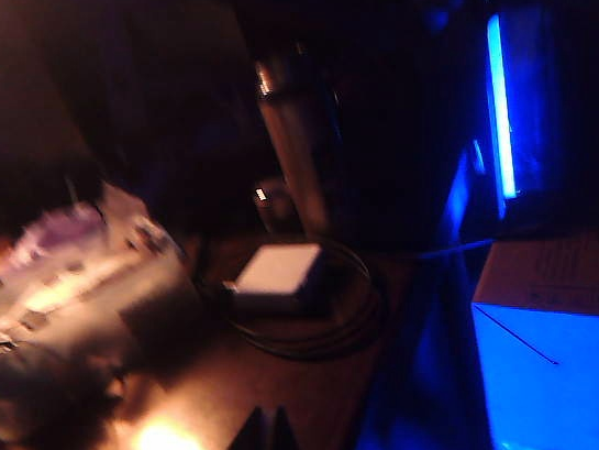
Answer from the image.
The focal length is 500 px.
> In this image, is the spot at (x=551, y=408) over 30 cm away from the camera?
Yep
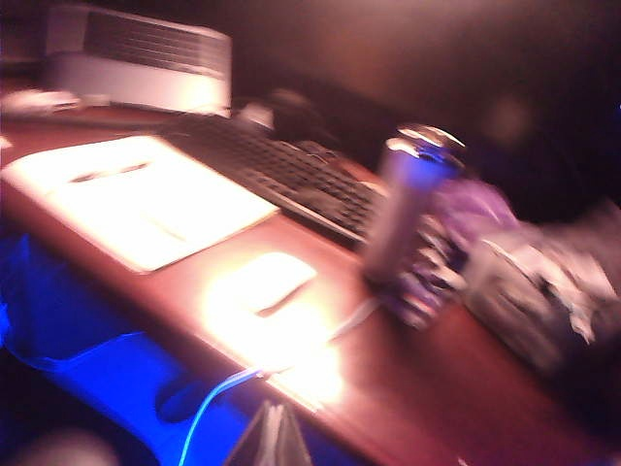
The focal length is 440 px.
> In this image, is the spot at (x=471, y=257) over 40 cm away from the camera?
Yep
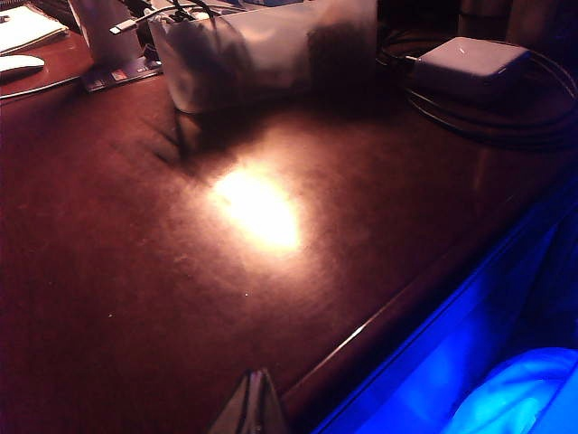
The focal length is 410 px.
> In this image, is the spot at (x=199, y=241) over 19 cm away from the camera?
Yep
